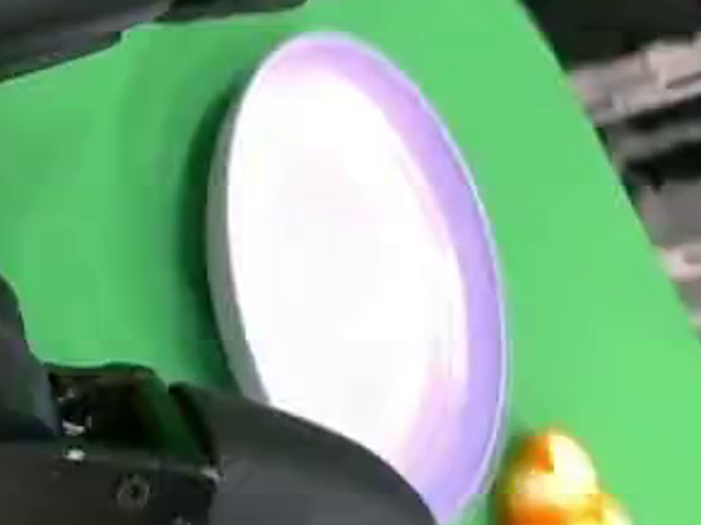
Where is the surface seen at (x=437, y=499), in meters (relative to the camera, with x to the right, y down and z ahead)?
(0.033, 0.094, 0.385)

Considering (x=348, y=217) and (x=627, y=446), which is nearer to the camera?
(x=348, y=217)

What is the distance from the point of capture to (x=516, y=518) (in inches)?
18.12

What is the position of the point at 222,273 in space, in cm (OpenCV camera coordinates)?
(-4.1, 0.4, 30.3)

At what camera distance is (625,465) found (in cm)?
62.3

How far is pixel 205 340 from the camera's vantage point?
316 mm

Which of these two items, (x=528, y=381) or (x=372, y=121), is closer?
(x=372, y=121)

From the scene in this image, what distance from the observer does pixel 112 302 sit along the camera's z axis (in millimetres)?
283

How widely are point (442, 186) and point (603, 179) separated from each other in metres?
0.31

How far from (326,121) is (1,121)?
0.527 ft

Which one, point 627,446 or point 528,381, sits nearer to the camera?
point 528,381

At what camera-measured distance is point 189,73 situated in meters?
0.34

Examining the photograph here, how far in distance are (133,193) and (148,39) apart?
0.06 m

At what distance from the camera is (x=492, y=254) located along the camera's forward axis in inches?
17.91

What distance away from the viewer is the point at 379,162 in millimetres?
425

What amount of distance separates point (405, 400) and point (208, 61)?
166 mm

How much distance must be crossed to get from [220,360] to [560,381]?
29.9cm

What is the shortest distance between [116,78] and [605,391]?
421mm

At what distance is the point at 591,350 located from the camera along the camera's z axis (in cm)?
62.3

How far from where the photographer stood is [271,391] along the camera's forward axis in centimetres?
30.4

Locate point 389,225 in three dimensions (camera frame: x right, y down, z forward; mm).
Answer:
(16, -17, 429)

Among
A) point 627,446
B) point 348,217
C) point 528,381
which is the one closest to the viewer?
point 348,217

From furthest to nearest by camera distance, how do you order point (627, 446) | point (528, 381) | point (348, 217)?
point (627, 446) → point (528, 381) → point (348, 217)
